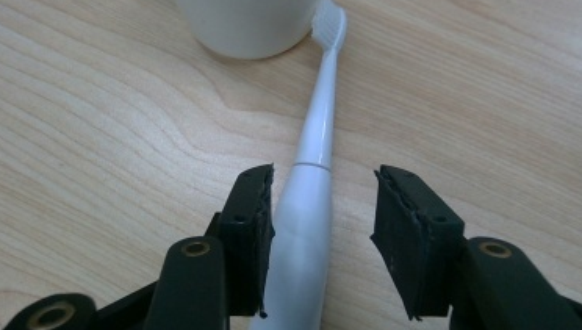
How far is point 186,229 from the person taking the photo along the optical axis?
14.5 cm

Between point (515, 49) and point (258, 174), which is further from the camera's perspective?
point (515, 49)

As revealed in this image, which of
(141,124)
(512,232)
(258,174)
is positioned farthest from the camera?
(141,124)

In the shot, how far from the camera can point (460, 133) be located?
0.496ft

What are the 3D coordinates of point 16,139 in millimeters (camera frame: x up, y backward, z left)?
(12, -163, 131)

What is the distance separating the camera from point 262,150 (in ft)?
0.51

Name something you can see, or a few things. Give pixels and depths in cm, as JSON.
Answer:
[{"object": "white mug", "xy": [244, 13], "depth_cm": 13.7}, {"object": "white electric toothbrush", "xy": [312, 177], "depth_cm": 12.0}]

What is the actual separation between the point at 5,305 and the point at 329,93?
16.2 cm

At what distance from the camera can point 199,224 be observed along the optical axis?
14.6 cm

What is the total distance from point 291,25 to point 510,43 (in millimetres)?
107

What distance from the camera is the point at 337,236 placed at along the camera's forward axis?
0.14 meters

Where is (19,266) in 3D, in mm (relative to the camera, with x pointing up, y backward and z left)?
(-43, -144, 115)

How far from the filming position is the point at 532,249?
0.13 m

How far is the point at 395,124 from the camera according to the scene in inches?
6.08

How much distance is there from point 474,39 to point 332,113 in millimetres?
83

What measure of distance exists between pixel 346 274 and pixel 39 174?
0.14 metres

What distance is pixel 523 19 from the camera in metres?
0.17

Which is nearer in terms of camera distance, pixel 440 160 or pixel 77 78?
pixel 440 160
